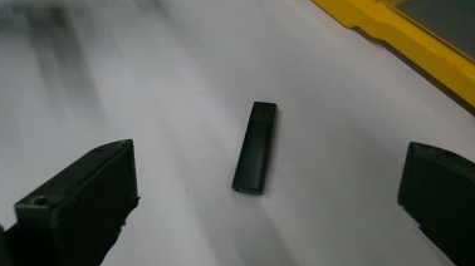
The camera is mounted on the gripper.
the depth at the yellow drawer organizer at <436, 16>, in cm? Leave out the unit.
16.8
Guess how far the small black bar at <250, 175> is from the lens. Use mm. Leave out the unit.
159
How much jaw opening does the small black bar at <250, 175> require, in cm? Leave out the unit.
1.7
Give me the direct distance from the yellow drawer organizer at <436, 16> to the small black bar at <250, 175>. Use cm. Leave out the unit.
15.0
